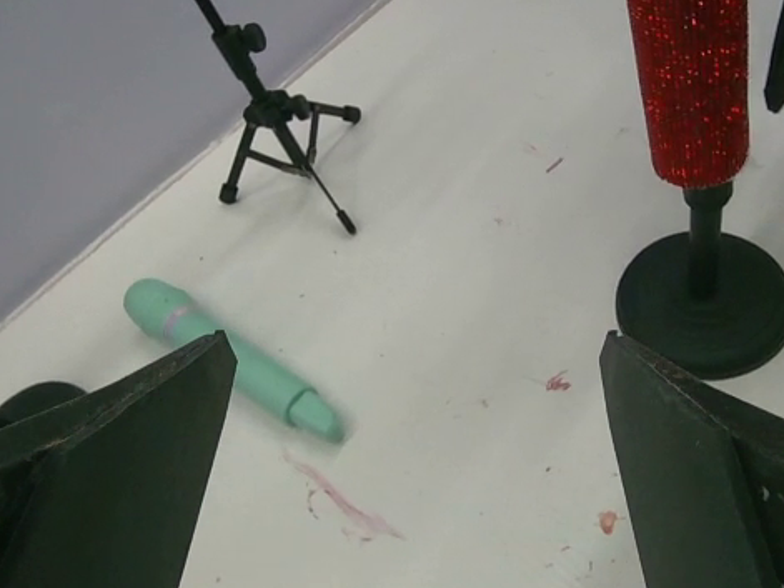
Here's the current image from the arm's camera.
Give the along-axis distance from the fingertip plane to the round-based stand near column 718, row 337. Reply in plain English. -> I'd say 0.146 m.
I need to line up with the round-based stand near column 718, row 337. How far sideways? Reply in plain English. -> 0.177 m to the right or so.
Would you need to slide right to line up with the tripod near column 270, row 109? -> No.
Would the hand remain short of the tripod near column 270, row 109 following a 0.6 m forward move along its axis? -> No.
